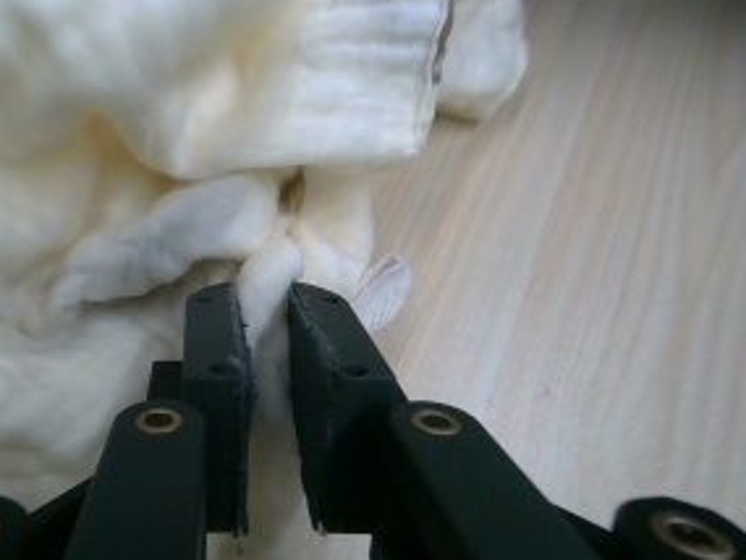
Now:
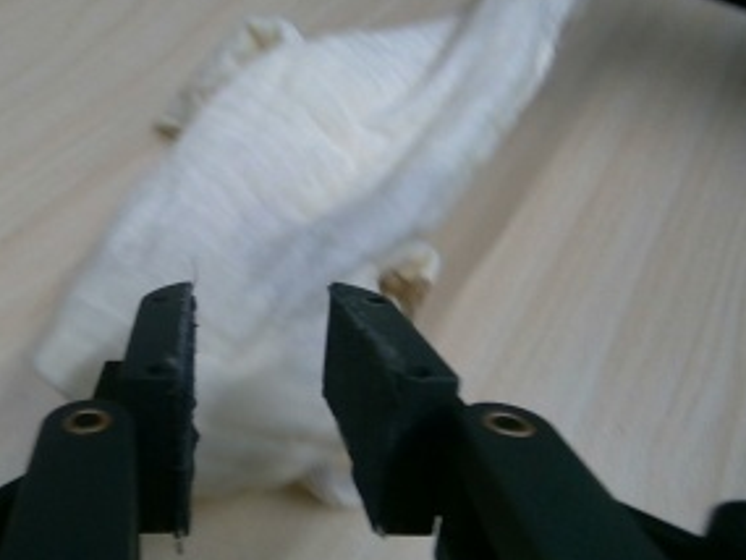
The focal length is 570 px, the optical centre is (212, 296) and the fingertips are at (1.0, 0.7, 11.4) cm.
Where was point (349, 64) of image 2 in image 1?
out of view
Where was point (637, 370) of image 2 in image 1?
[564, 306]
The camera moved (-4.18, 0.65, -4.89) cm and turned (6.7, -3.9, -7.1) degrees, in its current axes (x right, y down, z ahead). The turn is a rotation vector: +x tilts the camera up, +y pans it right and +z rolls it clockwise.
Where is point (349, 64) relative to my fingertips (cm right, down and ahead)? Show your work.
In image 1: out of view, so can't triangulate
Depth ≈ 18.5 cm
Right of the camera = (x − centre x) × depth / focal length = (349 − 212) × 18.5 / 570 = 4.4 cm
Down from the camera = (y − centre y) × depth / focal length = (64 − 296) × 18.5 / 570 = -7.5 cm
Offset = (right, down, depth) − fingertips = (4.4, -7.5, 18.5) − (1.0, 0.7, 11.4) = (3.4, -8.2, 7.1) cm
Between the fingers? no
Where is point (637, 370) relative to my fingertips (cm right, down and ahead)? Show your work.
In image 1: (564, 306)
Lens distortion: small
Without the rotation = (564, 306) rotated by (-6.7, 3.9, 7.1) degrees = (617, 424)
Shift in y = 424 − 370 = 54 px
Pixels from centre = 424 − 296 = 128 px
Depth = (focal length × move down − pixels from centre × move ahead) / shift = (570 × 0.65 − 128 × (-4.89)) / 54 = (370.5 − (-625.92)) / 54 = 996.42 / 54 = 18.5 cm
Right of the camera ≈ 14.0 cm
Down from the camera ≈ 2.4 cm
Offset = (right, down, depth) − fingertips = (14.0, 2.4, 18.5) − (1.0, 0.7, 11.4) = (13.0, 1.7, 7.1) cm
Between the fingers? no
